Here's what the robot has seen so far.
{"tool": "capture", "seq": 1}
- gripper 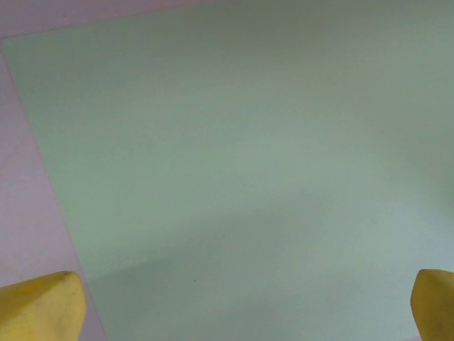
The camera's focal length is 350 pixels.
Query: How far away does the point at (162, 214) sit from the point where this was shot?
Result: 16.0 cm
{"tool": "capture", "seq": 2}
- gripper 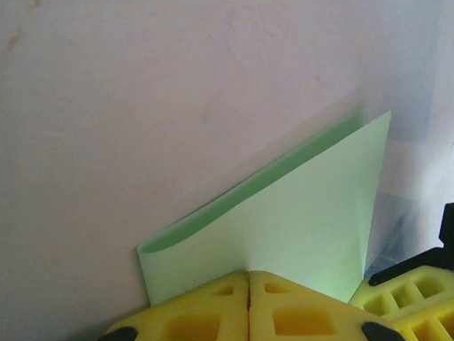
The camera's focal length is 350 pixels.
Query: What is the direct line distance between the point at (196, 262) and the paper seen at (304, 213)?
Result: 4.4 cm
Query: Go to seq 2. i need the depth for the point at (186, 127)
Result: 7.0 cm
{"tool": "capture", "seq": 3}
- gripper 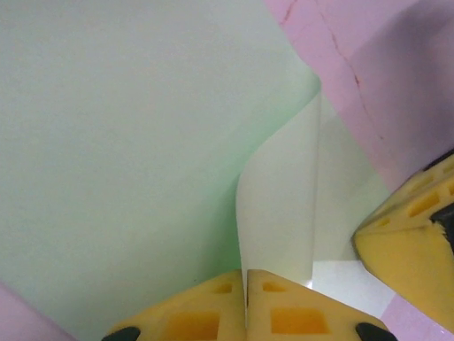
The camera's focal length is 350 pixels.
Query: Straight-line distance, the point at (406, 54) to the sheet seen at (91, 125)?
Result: 11.6 cm
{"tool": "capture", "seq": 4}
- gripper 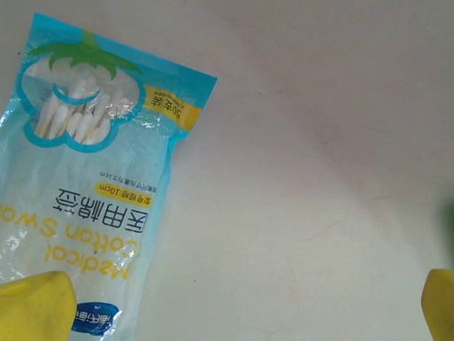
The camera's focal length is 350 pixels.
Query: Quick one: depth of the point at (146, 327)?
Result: 17.8 cm
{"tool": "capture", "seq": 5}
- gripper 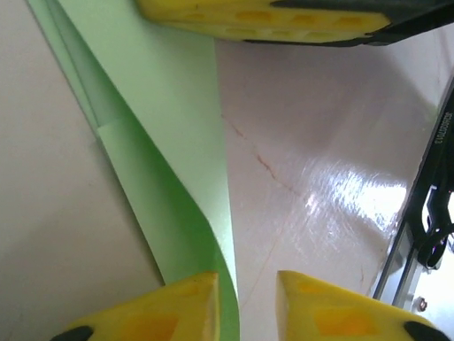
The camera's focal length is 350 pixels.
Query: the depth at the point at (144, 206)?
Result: 9.8 cm
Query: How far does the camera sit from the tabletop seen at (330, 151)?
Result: 16.6 cm
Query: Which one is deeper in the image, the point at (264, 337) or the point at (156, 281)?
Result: The point at (264, 337)
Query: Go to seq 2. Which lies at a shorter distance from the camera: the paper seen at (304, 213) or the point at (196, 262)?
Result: The point at (196, 262)
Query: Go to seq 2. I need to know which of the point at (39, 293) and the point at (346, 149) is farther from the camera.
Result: The point at (346, 149)
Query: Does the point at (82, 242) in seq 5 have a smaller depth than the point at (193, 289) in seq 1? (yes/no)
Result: Yes
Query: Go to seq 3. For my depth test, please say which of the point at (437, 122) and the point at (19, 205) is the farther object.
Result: The point at (437, 122)
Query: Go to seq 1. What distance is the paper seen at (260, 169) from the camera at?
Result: 16.0 cm
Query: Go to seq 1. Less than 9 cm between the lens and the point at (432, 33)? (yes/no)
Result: No
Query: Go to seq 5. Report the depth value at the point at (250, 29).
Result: 9.4 cm
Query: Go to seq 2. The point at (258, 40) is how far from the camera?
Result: 7.9 cm
